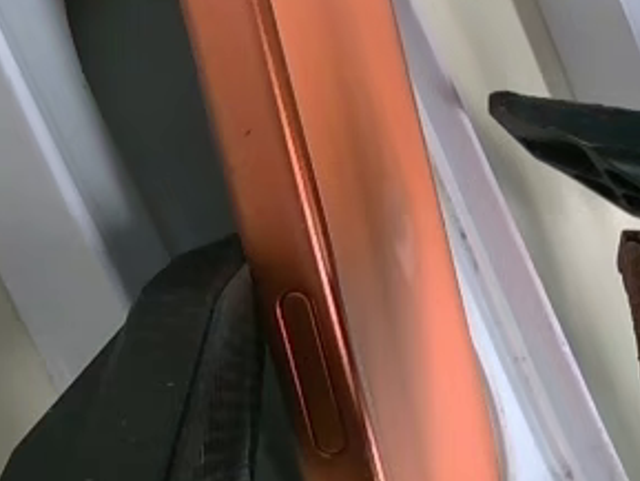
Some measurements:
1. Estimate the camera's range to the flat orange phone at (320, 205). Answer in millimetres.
approx. 91 mm
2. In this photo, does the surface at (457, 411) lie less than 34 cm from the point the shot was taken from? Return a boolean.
true
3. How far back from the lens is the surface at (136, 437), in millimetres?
approx. 68 mm
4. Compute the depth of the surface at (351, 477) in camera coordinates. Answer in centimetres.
approx. 9.3 cm
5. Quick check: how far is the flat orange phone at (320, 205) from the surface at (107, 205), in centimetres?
approx. 3.2 cm
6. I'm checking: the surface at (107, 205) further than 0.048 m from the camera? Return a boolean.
true
